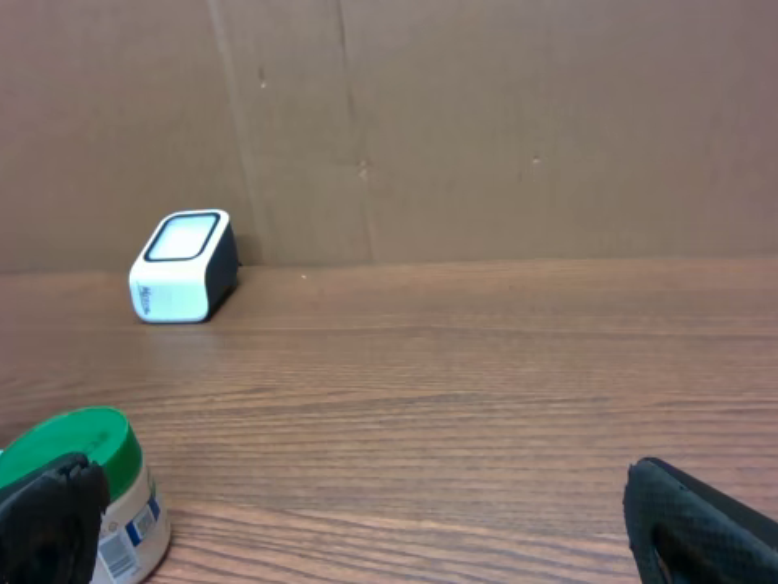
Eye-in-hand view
Question: Robot self-check: advance 200 mm in gripper direction; still short of the green round container seen at (x=89, y=430)?
Answer: no

Question: How far does the green round container seen at (x=89, y=430) sit to either side of the jaws? No need to be exact.
Answer: 152 mm to the left

